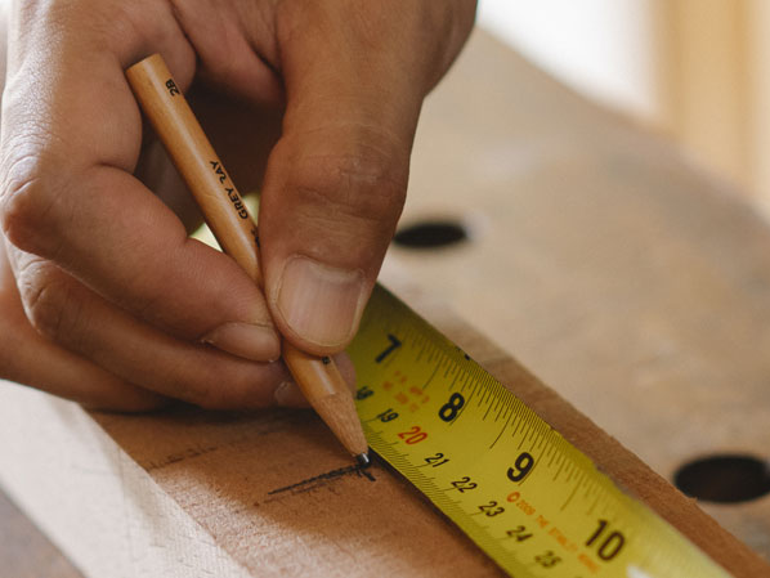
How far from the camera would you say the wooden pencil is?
approximately 0.339 m

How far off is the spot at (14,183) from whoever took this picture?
approximately 0.321 m

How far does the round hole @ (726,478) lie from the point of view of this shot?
approximately 0.392 m

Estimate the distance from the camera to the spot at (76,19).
approximately 0.338 m

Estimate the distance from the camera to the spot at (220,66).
approximately 0.365 m

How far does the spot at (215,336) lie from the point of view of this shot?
approximately 0.337 m

